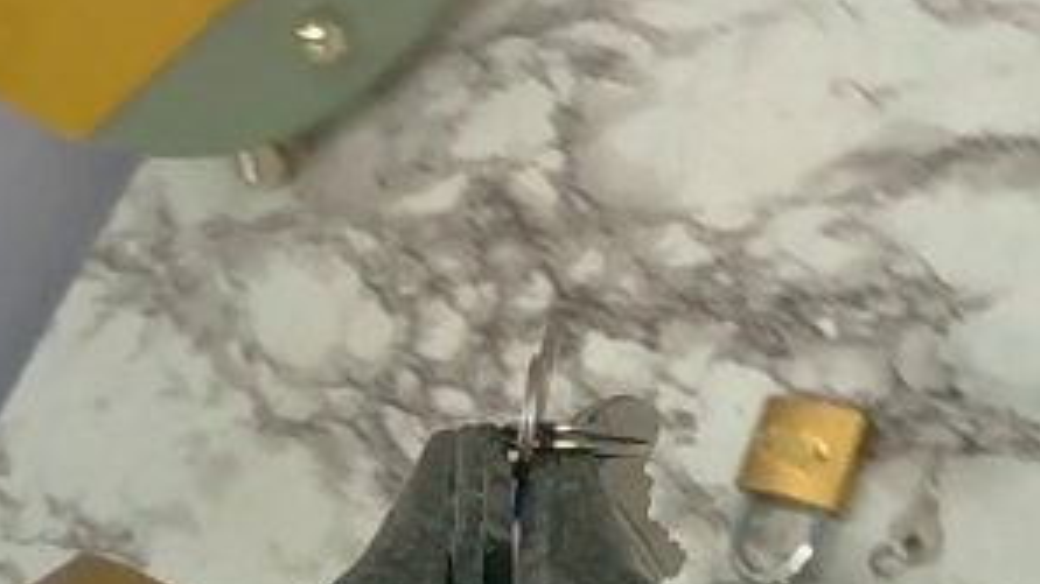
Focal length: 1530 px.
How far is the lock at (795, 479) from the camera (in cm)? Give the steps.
Physical size ≈ 5.6 cm
Endpoints: (765, 581), (819, 400)
Size in pixels = √((819 - 765)² + (581 - 400)²) = 189 px
Depth = focal length · physical size / size in pixels = 1530 · 5.6 / 189 = 45.3 cm
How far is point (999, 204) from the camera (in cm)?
46.6
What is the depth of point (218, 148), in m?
0.674
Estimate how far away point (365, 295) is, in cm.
63.7
